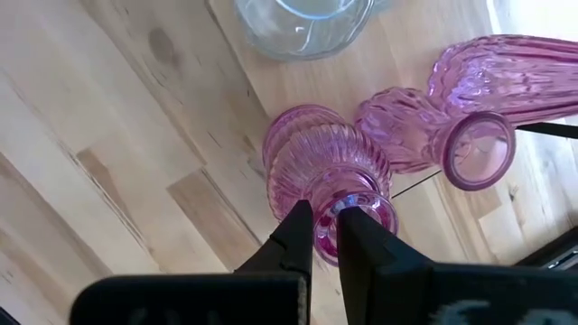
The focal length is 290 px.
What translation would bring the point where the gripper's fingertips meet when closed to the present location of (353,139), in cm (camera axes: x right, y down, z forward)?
(1.7, -2.9, 2.7)

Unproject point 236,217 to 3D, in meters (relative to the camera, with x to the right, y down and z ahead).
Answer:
(-0.056, 0.053, 0.283)

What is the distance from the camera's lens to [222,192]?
0.903 ft

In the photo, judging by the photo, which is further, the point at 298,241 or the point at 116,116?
the point at 116,116

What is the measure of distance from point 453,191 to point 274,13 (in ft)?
0.86

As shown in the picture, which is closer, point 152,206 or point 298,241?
point 298,241

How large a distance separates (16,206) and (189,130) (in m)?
0.16

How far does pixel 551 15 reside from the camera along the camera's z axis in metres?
0.29

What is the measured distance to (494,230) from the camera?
34.7 centimetres

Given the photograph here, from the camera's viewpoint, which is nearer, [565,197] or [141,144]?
[141,144]

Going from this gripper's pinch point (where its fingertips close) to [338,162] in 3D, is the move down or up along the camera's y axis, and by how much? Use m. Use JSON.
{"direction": "up", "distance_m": 0.019}

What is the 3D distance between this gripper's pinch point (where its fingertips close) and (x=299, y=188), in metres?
0.02

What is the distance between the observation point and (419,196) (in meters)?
0.32

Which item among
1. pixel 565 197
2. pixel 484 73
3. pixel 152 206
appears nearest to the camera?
pixel 484 73

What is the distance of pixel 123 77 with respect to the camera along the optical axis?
23.7 centimetres

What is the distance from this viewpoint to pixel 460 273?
0.04m

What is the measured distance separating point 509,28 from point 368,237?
328 millimetres

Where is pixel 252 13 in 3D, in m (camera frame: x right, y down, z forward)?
(-0.029, -0.104, 0.203)

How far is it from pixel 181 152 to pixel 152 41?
93 millimetres

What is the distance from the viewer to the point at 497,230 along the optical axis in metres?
0.35

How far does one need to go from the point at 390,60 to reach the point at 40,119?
0.28 metres

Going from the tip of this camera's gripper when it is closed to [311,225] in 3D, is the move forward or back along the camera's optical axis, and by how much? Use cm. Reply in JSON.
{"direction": "back", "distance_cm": 2.6}

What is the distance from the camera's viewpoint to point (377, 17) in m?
0.22

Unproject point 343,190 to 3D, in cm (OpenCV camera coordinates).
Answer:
(1.8, 1.0, 10.8)

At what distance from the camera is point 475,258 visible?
352mm

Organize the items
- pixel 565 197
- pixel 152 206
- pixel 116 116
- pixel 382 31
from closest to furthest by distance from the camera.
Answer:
pixel 382 31 → pixel 116 116 → pixel 152 206 → pixel 565 197
